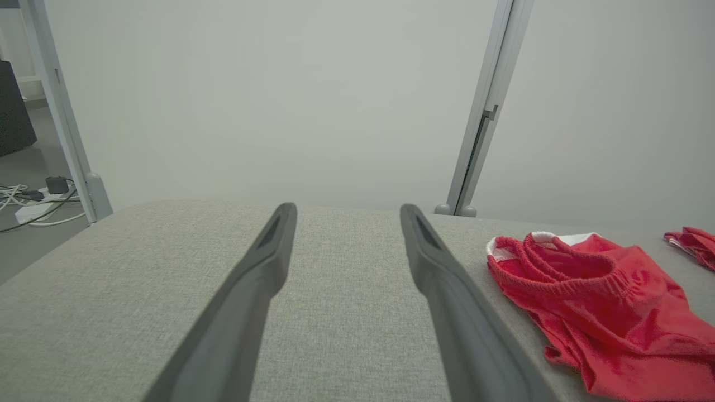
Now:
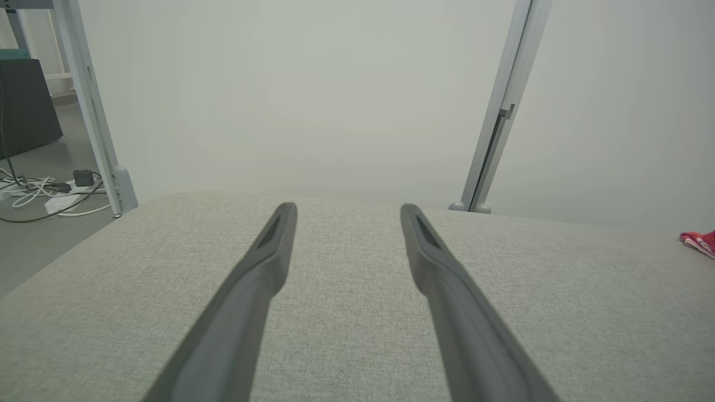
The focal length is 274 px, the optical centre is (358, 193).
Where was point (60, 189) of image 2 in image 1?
[32, 197]
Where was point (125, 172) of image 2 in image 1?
[98, 179]
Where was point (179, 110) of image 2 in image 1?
[153, 113]
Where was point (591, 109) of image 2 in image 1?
[574, 109]
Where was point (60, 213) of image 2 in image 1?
[32, 223]
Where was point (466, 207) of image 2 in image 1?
[451, 210]
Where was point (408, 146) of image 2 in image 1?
[392, 148]
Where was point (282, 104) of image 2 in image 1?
[262, 106]
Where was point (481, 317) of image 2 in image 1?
on the gripper
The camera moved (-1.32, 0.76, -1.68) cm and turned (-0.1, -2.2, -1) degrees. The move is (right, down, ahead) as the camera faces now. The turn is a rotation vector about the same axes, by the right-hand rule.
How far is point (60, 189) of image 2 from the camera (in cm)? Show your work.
In image 1: (32, 197)
Lens distortion: too large to triangulate
Depth ≈ 98.0 cm
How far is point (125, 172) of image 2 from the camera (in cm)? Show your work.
In image 1: (98, 179)
Lens distortion: too large to triangulate
Depth ≈ 75.1 cm
